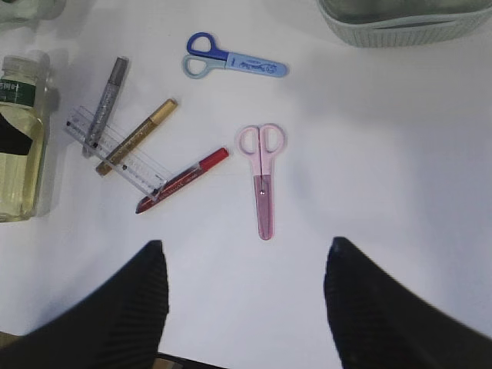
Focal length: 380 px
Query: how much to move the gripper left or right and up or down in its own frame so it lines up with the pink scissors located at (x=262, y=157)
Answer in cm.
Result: Move the gripper 2.5 centimeters right and 8.2 centimeters down.
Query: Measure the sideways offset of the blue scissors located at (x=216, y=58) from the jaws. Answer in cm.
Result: 2.5 centimeters left, more or less.
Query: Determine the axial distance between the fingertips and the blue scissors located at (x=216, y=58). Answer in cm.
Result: 34.4 centimeters more.
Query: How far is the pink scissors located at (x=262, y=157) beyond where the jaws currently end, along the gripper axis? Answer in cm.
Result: Still 27.6 centimeters.
